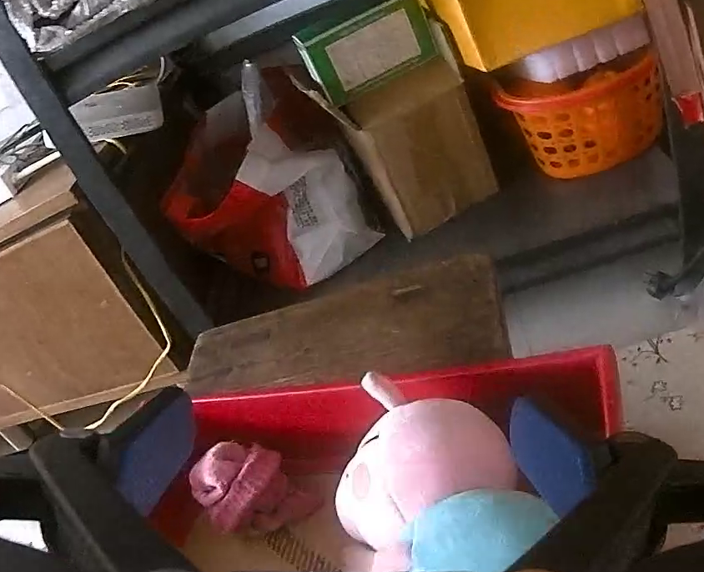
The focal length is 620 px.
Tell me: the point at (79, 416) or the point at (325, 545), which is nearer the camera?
the point at (325, 545)
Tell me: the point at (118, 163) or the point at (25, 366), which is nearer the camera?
the point at (118, 163)
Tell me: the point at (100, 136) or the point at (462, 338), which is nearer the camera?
the point at (462, 338)
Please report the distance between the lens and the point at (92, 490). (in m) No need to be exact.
0.07 metres
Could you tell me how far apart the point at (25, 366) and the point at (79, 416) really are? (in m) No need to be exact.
0.11 metres
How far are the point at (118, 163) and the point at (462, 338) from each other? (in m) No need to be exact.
0.40 metres
